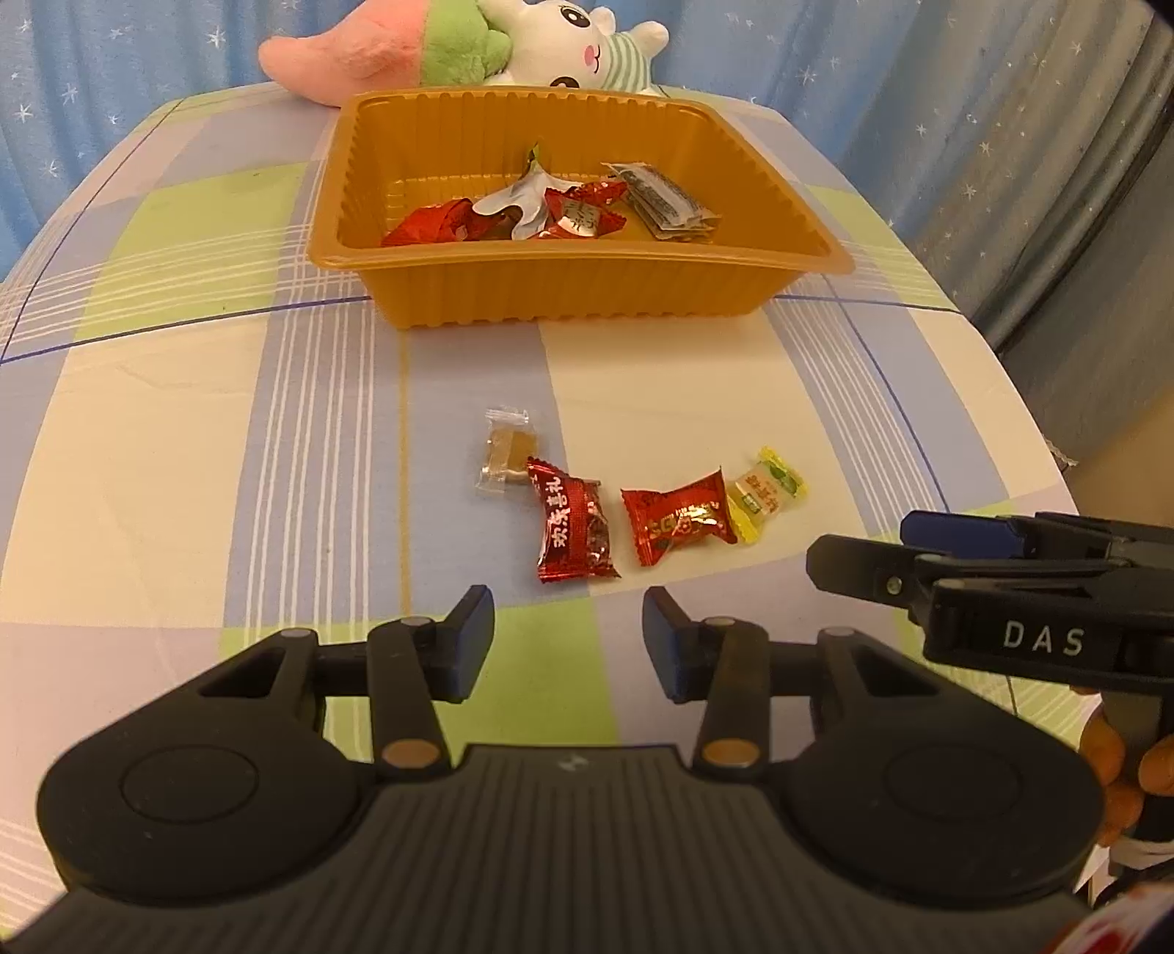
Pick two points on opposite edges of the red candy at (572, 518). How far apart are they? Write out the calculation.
Actual size ≈ 4.2 cm
Edge pixels: (568, 474), (578, 579)
Size in the image = √((578 − 568)² + (579 − 474)²) = 105 px
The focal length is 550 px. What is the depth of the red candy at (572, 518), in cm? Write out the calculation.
Depth = focal length × actual size ÷ size in the image = 550 × 4.2 ÷ 105 = 22.0 cm
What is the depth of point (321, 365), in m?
0.25
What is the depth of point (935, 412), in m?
0.31
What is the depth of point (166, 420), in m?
0.22
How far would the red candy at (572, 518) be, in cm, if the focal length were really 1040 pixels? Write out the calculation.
Depth = focal length × actual size ÷ size in the image = 1040 × 4.2 ÷ 105 = 41.6 cm
